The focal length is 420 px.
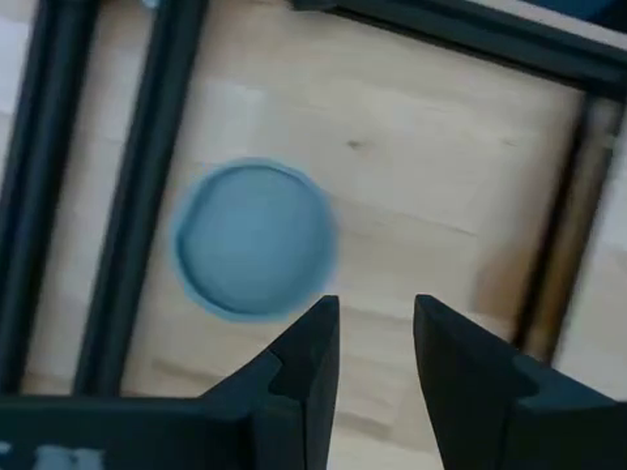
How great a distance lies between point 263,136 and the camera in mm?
242

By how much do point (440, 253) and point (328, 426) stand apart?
0.186 meters

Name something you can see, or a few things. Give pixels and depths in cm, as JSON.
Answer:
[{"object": "corner tin", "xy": [255, 238], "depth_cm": 17.3}]

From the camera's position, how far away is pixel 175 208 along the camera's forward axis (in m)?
0.244

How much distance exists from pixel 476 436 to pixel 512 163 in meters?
0.218

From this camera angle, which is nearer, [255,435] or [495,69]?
[255,435]

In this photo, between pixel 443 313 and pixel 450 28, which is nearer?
pixel 443 313

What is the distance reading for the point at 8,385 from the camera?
23.5cm

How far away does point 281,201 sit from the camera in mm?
171

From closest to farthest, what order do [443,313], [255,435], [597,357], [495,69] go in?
[255,435]
[443,313]
[597,357]
[495,69]

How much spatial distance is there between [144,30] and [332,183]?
129 mm

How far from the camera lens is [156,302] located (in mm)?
249

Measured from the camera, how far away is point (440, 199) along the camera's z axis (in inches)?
9.83

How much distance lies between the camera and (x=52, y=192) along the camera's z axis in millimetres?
229

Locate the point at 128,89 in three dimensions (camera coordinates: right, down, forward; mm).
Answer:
(-99, -78, 231)

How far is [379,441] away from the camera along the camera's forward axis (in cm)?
26.4

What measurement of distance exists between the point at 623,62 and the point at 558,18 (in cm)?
4.3

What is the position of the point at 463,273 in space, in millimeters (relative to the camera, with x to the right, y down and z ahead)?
(92, 24, 255)
